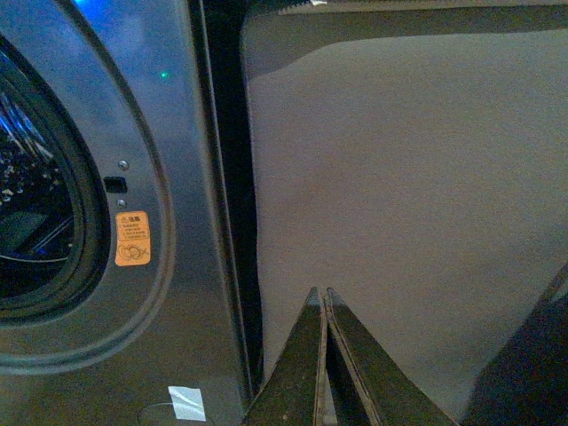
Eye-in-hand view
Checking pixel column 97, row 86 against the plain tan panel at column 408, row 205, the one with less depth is pixel column 97, row 86.
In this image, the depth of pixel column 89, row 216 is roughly 0.306 m.
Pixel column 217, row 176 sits 0.290 m from the camera.
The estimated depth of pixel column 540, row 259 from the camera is 0.317 m.
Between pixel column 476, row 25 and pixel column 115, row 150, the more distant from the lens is pixel column 115, row 150.
